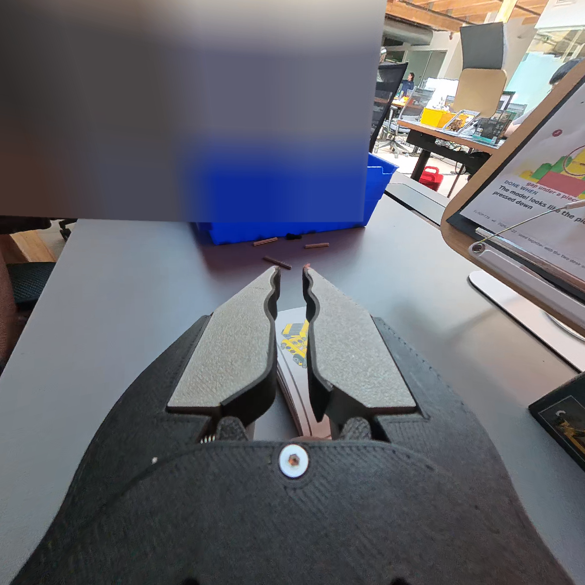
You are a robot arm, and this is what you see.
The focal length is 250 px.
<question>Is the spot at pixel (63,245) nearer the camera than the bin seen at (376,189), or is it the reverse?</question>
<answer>Pretty sure it's the bin seen at (376,189).</answer>
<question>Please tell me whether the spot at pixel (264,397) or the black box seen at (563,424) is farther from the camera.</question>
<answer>It's the black box seen at (563,424).</answer>
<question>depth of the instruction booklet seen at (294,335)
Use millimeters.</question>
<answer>Roughly 212 mm from the viewpoint.</answer>
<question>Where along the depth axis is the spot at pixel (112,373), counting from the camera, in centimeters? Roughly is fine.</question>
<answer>The spot at pixel (112,373) sits about 19 cm away.</answer>
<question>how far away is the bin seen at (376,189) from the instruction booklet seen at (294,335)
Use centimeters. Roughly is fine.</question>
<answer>Estimated: 29 cm.</answer>
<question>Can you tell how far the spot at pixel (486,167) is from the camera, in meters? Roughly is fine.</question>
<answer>0.29 m from the camera.</answer>
